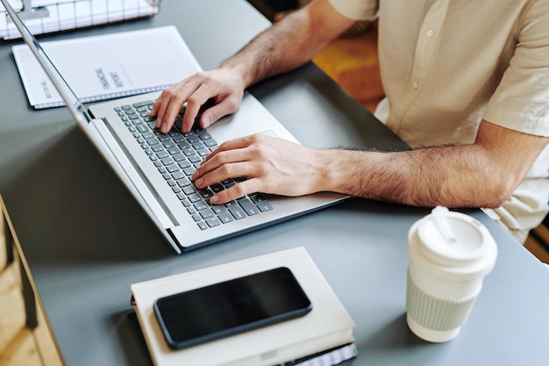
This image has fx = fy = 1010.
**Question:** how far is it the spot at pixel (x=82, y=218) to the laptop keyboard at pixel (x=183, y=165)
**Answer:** 148 millimetres

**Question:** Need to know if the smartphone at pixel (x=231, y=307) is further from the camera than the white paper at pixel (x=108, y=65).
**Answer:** nope

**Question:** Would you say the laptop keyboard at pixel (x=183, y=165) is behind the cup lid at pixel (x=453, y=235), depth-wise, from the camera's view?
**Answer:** yep

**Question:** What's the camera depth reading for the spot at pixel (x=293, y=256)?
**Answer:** 1103 millimetres

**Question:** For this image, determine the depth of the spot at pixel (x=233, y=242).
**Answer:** 1161 millimetres

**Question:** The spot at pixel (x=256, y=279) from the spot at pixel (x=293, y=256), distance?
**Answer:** 59 millimetres

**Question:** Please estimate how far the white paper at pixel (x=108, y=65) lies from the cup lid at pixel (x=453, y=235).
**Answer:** 683 millimetres

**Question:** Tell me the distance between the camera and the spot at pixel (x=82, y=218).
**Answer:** 1186 millimetres

